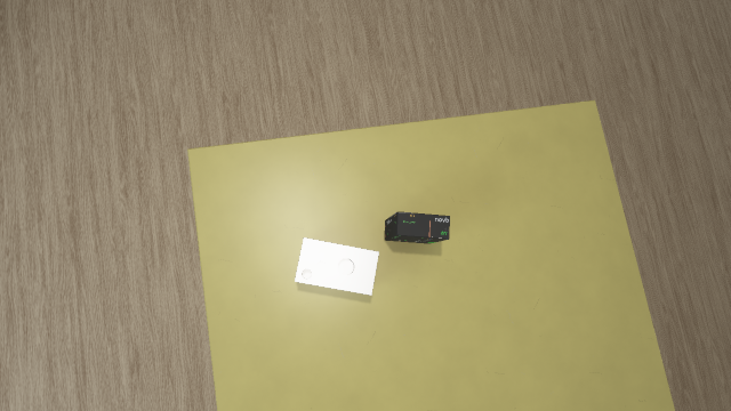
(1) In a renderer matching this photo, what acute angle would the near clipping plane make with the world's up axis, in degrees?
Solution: 78
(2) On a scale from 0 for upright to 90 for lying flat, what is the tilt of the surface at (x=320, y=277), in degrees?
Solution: 90
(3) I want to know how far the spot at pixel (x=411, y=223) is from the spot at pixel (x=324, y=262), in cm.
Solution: 14.1
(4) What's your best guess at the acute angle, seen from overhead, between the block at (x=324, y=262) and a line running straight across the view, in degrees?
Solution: 10
